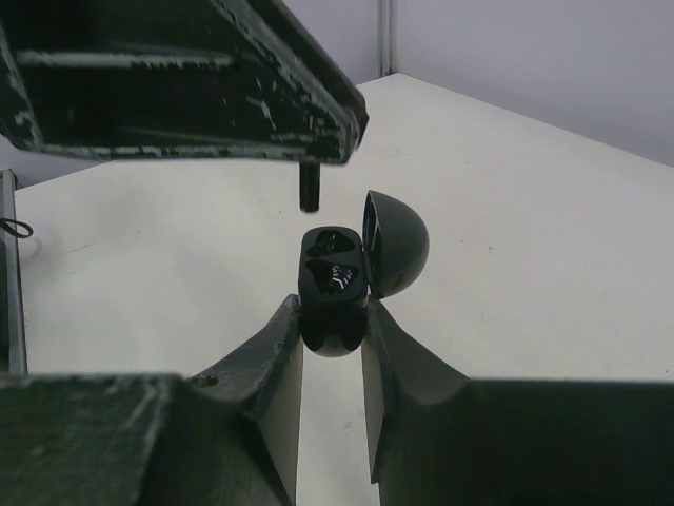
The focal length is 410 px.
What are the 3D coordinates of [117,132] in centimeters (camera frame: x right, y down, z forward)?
(-5.8, -3.2, 10.6)

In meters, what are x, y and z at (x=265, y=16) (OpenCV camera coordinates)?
(-0.019, -0.061, 0.104)

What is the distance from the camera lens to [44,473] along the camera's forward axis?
0.029m

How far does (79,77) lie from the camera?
3.89 inches

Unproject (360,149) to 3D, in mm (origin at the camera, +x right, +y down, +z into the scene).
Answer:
(32, -153, 588)

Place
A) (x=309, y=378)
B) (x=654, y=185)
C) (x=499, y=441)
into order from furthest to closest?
(x=654, y=185) → (x=309, y=378) → (x=499, y=441)

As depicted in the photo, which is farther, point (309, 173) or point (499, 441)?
point (309, 173)

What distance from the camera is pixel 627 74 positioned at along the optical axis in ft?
1.705

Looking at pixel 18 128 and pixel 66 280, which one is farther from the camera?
pixel 66 280

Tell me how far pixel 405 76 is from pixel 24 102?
2.672 ft

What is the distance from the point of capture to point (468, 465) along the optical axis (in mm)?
44

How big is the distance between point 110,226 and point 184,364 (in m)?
0.247

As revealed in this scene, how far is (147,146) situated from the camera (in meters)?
0.106

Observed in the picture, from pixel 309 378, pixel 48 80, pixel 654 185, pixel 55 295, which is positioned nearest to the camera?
pixel 48 80

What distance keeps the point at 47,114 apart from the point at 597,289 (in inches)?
15.81

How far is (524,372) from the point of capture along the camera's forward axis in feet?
0.989

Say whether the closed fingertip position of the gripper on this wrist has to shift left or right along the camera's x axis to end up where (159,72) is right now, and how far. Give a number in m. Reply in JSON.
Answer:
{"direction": "left", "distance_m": 0.042}

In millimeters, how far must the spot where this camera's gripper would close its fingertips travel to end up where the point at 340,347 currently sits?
31

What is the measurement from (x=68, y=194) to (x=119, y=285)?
9.18 inches

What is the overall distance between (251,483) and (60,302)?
414 mm

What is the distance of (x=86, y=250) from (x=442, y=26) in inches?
26.59

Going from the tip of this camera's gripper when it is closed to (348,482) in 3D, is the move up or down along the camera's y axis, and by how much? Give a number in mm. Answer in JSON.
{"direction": "down", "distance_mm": 123}

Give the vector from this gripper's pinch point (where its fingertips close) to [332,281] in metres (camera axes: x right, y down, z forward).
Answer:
(0.000, -0.010, -0.028)

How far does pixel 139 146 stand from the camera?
0.347 feet

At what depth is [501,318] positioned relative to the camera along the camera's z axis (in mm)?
341

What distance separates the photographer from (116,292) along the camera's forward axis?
0.397m

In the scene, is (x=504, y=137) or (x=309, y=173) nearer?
(x=309, y=173)
